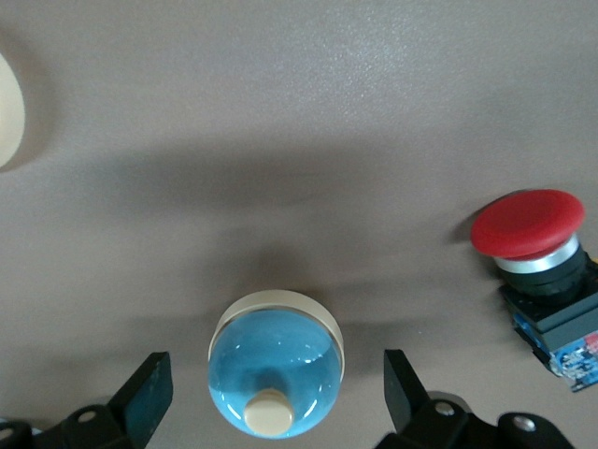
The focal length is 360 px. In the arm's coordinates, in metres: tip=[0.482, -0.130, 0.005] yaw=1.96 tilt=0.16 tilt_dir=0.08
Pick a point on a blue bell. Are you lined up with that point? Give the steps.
Blue bell: pixel (277, 379)
Spot straight below the gripper: (277, 357)
Error right in the picture: about 0.002 m
Error up in the picture: about 0.004 m
Picture right, in the arm's axes = (cos(yaw), sin(yaw)) = (cos(1.96), sin(1.96)) = (-0.379, 0.925)
Picture up, in the arm's axes = (-sin(yaw), cos(yaw)) = (-0.925, -0.379)
Move = error right * picture right + error up * picture up = 0.002 * (-0.379, 0.925) + 0.004 * (-0.925, -0.379) = (-0.004, 0.000) m
Goal = tip + move = (0.482, -0.130) + (-0.004, 0.000) = (0.478, -0.130) m
Length of the move = sqrt((-0.004)^2 + 0.000^2) = 0.004 m
Lined up (within 0.02 m)? 0.004 < 0.02, so yes
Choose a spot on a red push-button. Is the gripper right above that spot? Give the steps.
Red push-button: pixel (536, 243)
Spot straight below the gripper: (277, 357)
Error right in the picture: about 0.094 m
Error up in the picture: about 0.061 m
Picture right, in the arm's axes = (cos(yaw), sin(yaw)) = (cos(1.96), sin(1.96)) = (-0.379, 0.925)
Picture up, in the arm's axes = (-sin(yaw), cos(yaw)) = (-0.925, -0.379)
Move = error right * picture right + error up * picture up = 0.094 * (-0.379, 0.925) + 0.061 * (-0.925, -0.379) = (-0.092, 0.064) m
Goal = tip + move = (0.482, -0.130) + (-0.092, 0.064) = (0.390, -0.066) m
Length of the move = sqrt((-0.092)^2 + 0.064^2) = 0.112 m
Lined up (within 0.02 m)? 0.112 >= 0.02, so no
